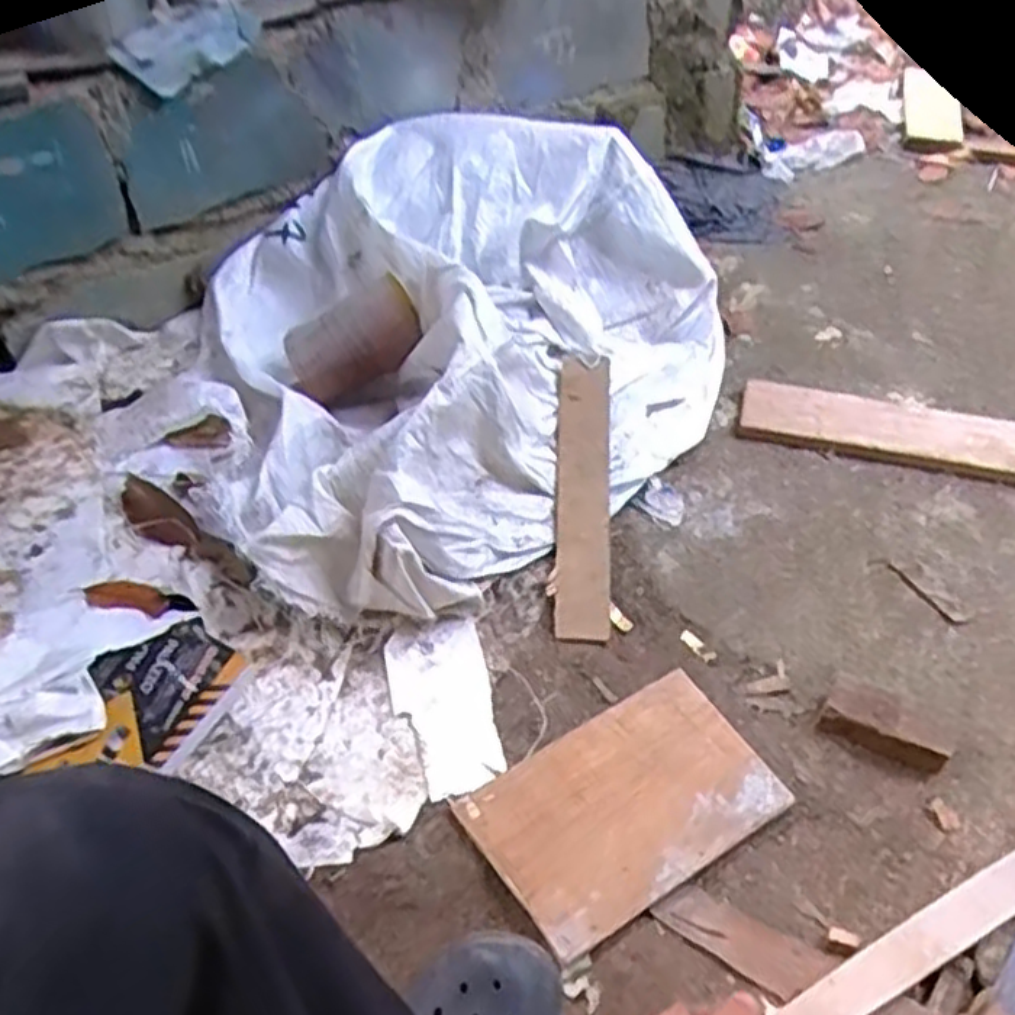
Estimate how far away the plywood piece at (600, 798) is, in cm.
87.6
